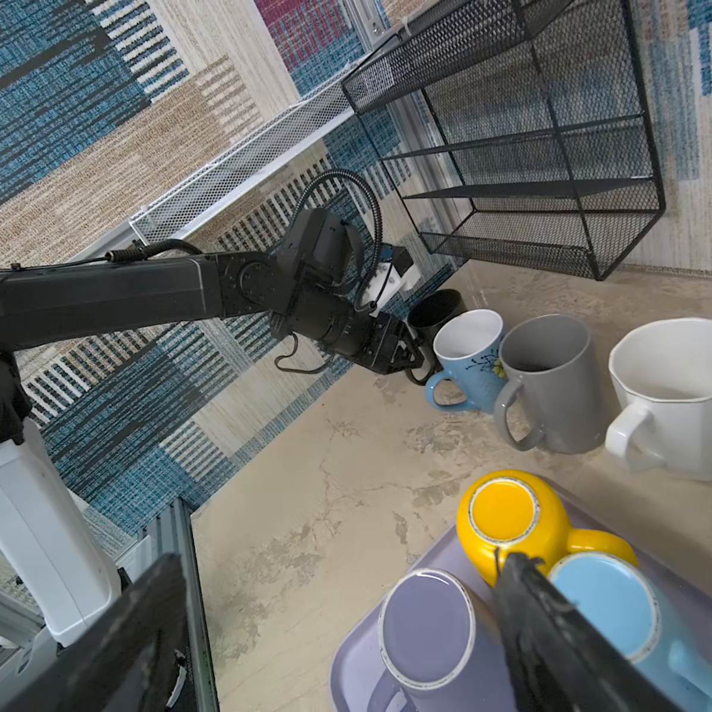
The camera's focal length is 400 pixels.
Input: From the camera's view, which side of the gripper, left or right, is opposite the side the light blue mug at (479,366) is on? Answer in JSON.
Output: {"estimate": "left"}
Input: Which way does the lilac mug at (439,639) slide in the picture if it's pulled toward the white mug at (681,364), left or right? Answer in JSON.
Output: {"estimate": "right"}
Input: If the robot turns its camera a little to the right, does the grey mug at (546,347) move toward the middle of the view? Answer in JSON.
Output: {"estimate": "yes"}
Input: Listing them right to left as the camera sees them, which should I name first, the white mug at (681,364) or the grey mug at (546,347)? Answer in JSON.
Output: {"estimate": "the white mug"}
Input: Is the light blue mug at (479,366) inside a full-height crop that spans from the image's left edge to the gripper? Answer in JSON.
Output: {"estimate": "no"}
